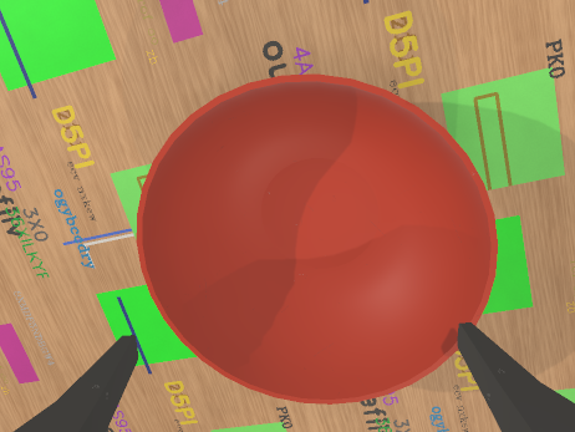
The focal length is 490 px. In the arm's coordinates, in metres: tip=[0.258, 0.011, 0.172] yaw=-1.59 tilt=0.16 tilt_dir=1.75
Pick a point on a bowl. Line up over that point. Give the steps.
Bowl: pixel (316, 238)
Going straight down, the gripper lands at: (326, 209)
Offset right in the picture: about -0.006 m
Offset up in the picture: about -0.018 m
Picture right, in the arm's axes = (cos(yaw), sin(yaw)) = (cos(-1.59), sin(-1.59)) = (-0.019, -1.000)
Picture up, in the arm's axes = (-sin(yaw), cos(yaw)) = (1.000, -0.019)
Move = offset right * picture right + offset up * picture up = -0.006 * (-0.019, -1.000) + (-0.018) * (1.000, -0.019) = (-0.018, 0.006) m
Goal = tip + move = (0.258, 0.011) + (-0.018, 0.006) = (0.240, 0.017) m
Length of the move = sqrt((-0.018)^2 + 0.006^2) = 0.019 m
Lined up before the move (within 0.02 m)? 0.019 < 0.02, so yes
